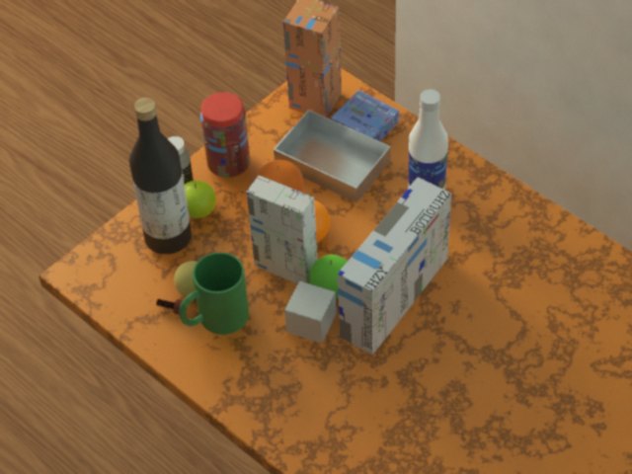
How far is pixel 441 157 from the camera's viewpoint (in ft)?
7.58

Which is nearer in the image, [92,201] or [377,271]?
[377,271]

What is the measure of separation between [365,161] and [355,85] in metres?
0.18

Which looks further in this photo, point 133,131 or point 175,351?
point 133,131

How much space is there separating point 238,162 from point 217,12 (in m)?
1.72

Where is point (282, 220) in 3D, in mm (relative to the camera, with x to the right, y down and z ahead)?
(-49, -24, 2208)

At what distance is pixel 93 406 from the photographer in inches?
129.56

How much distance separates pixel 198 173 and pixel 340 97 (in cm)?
28.7

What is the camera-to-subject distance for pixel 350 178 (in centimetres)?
244.4

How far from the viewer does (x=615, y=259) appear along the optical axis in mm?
2326

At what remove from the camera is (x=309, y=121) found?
2.52 metres

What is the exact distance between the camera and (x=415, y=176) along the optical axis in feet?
7.70

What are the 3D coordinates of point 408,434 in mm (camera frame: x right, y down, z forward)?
(132, 282, 2143)

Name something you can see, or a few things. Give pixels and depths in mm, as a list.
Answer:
- bottle (429, 143): 2284 mm
- jar (225, 134): 2370 mm

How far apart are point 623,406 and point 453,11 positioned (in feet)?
2.73

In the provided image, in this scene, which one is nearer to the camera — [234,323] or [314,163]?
[234,323]

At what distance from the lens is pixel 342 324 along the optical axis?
2.22 m

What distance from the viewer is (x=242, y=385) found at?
7.229 ft
